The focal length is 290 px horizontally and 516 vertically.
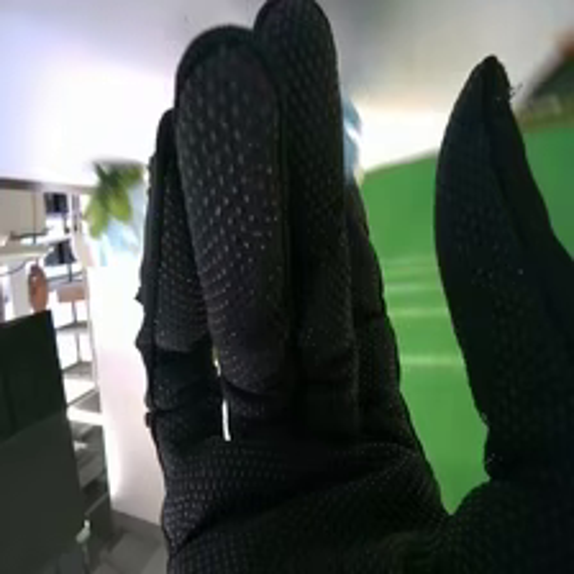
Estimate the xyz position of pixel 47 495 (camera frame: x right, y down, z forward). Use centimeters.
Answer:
(-61.5, 30.1, 72.8)

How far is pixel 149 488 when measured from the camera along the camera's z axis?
2.999 metres

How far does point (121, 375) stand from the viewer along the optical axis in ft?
9.834

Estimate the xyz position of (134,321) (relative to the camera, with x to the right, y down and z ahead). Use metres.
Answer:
(-1.550, 0.206, 2.876)

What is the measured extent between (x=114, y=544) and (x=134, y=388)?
1.021 metres

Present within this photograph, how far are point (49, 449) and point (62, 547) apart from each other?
15.1 centimetres

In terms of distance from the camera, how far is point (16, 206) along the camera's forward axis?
167.5 centimetres

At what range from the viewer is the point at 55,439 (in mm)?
748

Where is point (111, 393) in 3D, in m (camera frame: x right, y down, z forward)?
(-1.904, 0.651, 3.069)

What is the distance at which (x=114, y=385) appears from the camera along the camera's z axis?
3042 millimetres

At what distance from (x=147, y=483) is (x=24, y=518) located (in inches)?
103.17

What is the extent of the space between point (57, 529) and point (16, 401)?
216mm

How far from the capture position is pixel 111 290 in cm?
294.6

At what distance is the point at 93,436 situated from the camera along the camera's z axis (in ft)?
13.025

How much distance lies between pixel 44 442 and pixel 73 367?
405.5 cm

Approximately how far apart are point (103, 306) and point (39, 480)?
2.640 m

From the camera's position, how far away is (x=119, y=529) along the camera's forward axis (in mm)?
3213

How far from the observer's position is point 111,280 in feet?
9.623
